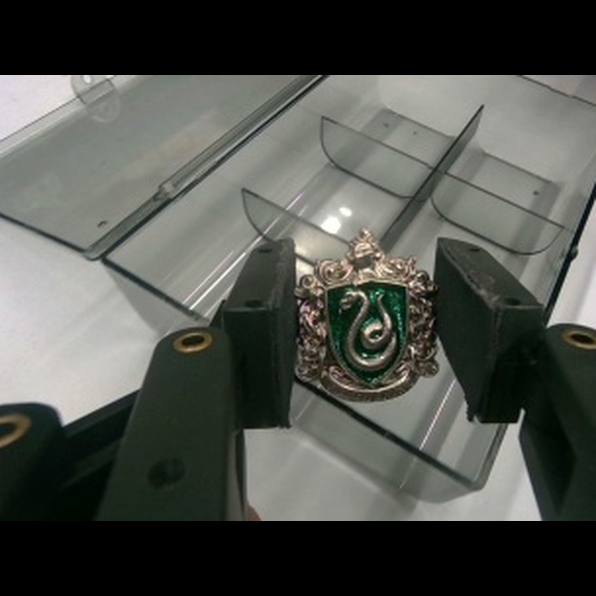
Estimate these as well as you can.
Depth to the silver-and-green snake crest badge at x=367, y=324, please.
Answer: 9.3 cm
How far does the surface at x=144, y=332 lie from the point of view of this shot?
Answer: 16.7 cm
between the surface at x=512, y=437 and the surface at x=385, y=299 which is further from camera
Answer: the surface at x=512, y=437
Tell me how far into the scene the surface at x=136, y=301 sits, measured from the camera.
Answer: 14.3 cm
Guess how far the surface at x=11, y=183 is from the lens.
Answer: 20.7 cm
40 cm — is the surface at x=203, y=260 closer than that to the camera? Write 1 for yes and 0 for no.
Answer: 1
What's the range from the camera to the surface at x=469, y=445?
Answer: 14.3 cm
